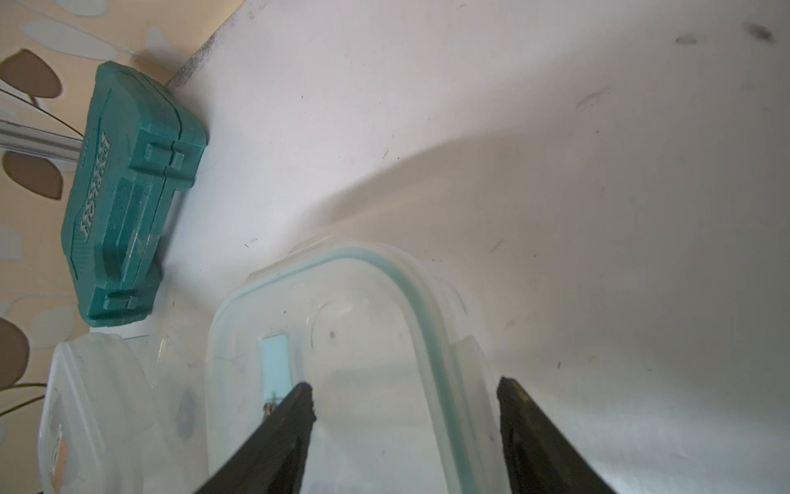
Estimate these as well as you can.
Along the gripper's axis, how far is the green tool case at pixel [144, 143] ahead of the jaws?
About 21.3 centimetres.
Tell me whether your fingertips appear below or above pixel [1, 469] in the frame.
Above.
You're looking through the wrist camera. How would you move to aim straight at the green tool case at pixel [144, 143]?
Left 25.0 centimetres and up 4.9 centimetres.
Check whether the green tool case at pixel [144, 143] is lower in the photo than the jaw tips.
No.
